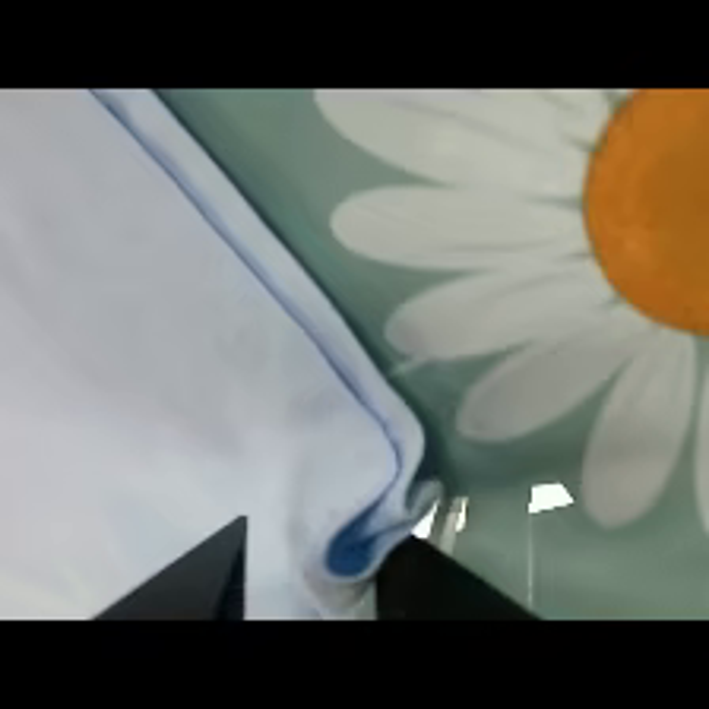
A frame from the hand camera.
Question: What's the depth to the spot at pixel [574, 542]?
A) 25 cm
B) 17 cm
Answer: B

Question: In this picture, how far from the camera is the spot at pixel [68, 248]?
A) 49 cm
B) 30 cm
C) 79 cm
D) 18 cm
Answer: D

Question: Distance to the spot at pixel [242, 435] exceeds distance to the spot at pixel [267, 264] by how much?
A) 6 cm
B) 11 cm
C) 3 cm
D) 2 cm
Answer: C

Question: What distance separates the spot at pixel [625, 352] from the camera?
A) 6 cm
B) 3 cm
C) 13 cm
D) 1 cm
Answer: C

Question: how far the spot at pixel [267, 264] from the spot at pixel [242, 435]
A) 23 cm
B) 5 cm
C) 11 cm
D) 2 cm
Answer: B

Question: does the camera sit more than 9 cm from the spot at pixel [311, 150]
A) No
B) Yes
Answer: B

